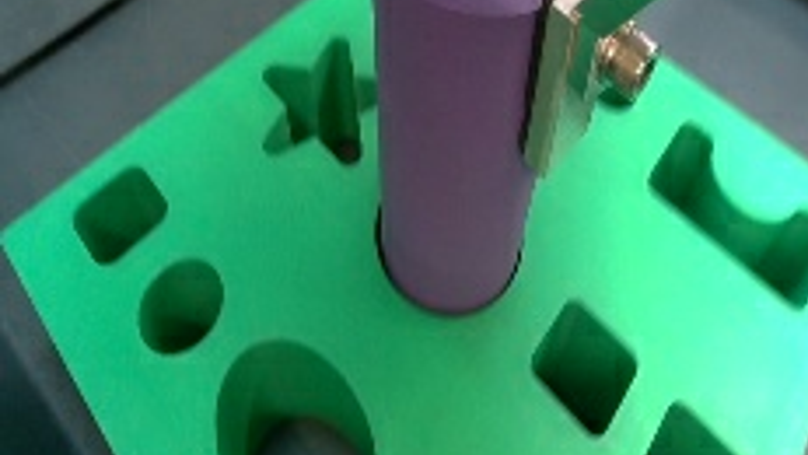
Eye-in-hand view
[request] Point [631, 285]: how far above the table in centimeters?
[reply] 4.9
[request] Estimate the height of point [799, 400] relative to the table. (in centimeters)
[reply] 4.9
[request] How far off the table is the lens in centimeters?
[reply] 21.1
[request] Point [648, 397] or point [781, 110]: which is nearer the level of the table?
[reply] point [781, 110]
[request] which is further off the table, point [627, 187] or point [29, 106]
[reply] point [627, 187]
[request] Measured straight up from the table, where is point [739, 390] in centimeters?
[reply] 4.9
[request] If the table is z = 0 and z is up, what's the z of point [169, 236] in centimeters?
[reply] 4.9
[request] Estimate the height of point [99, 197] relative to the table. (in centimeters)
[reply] 4.6
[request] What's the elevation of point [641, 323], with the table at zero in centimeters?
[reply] 4.9
